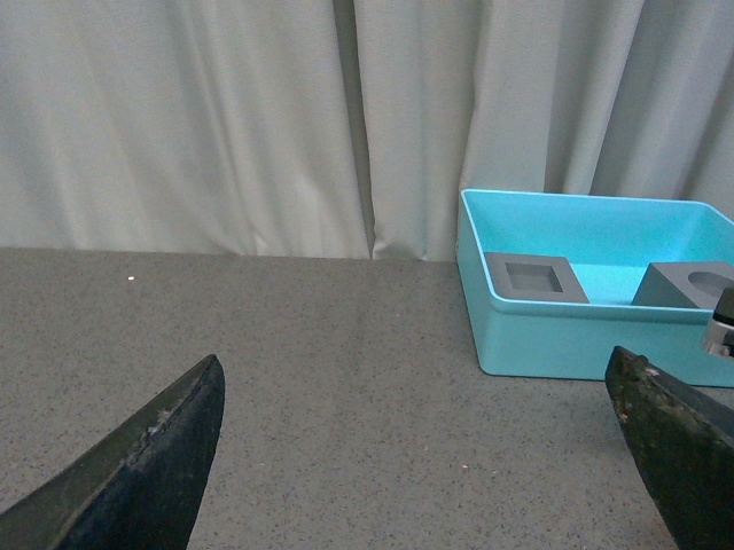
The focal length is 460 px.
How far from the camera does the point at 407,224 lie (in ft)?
1.993

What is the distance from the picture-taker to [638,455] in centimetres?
9.0

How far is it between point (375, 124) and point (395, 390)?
29.5 centimetres

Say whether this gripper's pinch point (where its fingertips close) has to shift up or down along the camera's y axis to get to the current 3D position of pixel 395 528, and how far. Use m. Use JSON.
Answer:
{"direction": "down", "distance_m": 0.163}

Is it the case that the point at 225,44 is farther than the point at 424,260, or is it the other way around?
the point at 424,260

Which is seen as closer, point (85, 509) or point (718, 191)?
point (85, 509)

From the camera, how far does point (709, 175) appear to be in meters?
0.604

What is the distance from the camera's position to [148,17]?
487mm

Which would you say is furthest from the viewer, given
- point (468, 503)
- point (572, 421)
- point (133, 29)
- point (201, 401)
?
point (133, 29)

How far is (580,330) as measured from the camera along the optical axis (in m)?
0.415

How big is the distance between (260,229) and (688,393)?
592 millimetres

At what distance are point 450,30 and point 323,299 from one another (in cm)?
33.8

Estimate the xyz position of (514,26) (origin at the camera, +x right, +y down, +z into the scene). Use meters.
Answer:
(0.156, -0.268, 0.476)

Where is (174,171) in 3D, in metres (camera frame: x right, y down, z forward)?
(-0.242, -0.141, 0.578)

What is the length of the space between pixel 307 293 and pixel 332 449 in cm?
23.3

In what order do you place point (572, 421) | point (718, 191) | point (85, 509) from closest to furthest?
point (85, 509), point (572, 421), point (718, 191)

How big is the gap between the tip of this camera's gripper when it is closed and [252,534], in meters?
0.296

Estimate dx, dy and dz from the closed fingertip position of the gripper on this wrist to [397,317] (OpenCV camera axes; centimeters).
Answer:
(2.7, 2.4, 44.1)

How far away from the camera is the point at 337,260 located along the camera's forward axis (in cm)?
64.7

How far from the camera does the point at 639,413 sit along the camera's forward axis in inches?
3.49

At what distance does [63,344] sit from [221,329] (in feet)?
0.544

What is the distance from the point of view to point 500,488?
1.188 ft

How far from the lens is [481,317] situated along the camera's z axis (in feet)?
1.520

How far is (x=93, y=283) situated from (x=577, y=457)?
58.4 cm

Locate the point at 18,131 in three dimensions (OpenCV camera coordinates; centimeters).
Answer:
(-43.0, -18.7, 56.2)

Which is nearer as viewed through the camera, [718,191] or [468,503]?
[468,503]

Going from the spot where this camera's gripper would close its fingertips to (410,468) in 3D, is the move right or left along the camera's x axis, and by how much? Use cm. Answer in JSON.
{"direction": "right", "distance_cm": 2.6}
